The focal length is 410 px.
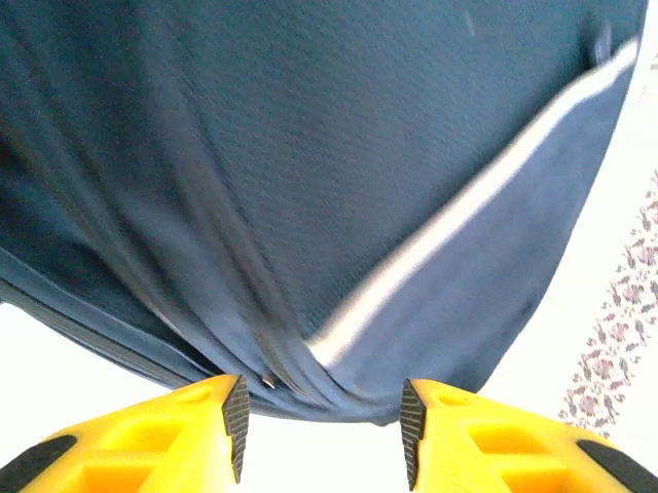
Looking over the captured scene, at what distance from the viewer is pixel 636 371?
0.569 m

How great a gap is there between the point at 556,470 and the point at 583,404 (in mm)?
683

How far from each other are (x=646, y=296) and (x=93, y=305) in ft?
2.320

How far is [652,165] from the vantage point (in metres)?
0.603

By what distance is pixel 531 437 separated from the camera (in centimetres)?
6.7

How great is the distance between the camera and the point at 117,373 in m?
0.177

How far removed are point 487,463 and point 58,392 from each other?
171mm

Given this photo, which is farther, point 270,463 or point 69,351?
point 270,463

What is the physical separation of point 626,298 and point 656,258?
70mm

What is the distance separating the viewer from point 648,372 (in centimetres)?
56.0

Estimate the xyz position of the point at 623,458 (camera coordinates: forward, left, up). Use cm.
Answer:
(5.9, -4.5, -3.1)

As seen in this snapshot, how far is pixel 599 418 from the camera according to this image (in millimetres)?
587

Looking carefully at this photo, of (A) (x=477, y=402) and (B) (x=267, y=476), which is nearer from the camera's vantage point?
(A) (x=477, y=402)

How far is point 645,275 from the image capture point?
584 mm

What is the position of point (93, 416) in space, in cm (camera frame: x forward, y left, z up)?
(17.5, 10.0, -7.3)

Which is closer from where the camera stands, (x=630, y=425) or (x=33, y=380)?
(x=33, y=380)

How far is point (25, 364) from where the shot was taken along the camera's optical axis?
0.153 metres
